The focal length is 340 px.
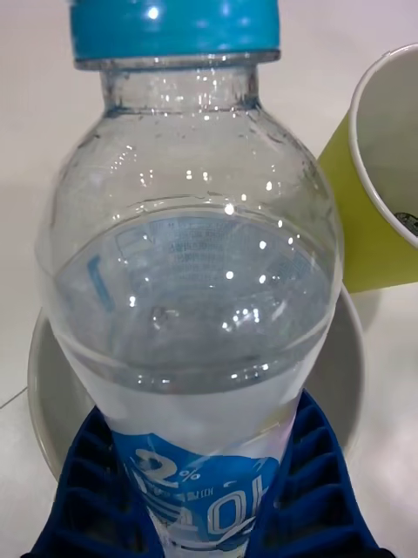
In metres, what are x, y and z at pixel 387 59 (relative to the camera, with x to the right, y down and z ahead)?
(0.151, -0.185, 0.283)

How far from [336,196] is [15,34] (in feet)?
1.747

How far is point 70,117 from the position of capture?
1.568ft

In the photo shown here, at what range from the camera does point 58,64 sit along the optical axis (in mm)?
497

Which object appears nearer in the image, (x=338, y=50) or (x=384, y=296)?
(x=384, y=296)

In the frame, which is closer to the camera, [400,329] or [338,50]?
[400,329]

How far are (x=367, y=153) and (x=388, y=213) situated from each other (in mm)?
202

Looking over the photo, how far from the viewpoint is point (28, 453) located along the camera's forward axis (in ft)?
1.251

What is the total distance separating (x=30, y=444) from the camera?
38.4cm

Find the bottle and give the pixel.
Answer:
(186, 261)

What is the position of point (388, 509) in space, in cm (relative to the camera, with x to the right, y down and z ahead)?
(22.6, 28.6, 42.3)

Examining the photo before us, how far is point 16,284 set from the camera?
0.417 meters

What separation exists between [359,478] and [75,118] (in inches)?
24.05

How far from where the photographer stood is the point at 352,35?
59.6cm

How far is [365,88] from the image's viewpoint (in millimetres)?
280

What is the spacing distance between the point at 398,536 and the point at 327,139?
55.2cm

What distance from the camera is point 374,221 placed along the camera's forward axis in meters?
0.277

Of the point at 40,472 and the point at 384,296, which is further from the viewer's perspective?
the point at 384,296
